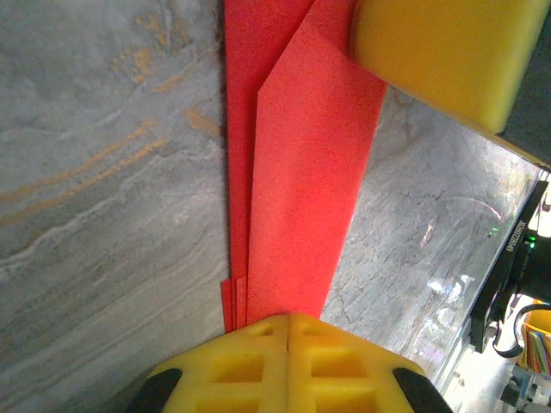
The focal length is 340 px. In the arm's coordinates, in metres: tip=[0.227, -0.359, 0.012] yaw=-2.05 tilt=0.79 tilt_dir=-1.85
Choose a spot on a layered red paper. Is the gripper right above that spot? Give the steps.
Layered red paper: at (297, 172)
Where the gripper would land: (280, 331)
Gap right in the picture ≈ 0.002 m
Gap up in the picture ≈ 0.045 m
Picture right, in the arm's axes = (cos(yaw), sin(yaw)) = (cos(-2.05), sin(-2.05)) = (-0.461, -0.887)
Picture up, in the arm's axes = (-sin(yaw), cos(yaw)) = (0.887, -0.461)
Move = gap right × picture right + gap up × picture up = 0.002 × (-0.461, -0.887) + 0.045 × (0.887, -0.461) = (0.039, -0.023) m
Goal = tip + move = (0.227, -0.359) + (0.039, -0.023) = (0.266, -0.382) m
Length of the move = √(0.039² + (-0.023)²) = 0.045 m
Lined up (within 0.02 m)? 0.045 ≥ 0.02, so no
